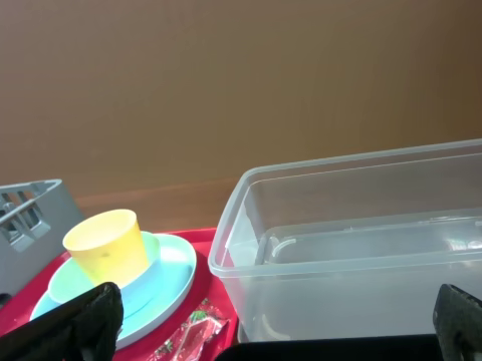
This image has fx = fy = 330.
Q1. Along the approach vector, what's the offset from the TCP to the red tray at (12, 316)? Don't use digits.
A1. Twenty-one centimetres

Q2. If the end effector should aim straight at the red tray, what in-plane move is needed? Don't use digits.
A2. Left thirty-two centimetres; down twenty-four centimetres

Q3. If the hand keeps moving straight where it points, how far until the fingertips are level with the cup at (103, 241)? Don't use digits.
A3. Twenty centimetres

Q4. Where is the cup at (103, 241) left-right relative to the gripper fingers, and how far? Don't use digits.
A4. Left eighteen centimetres

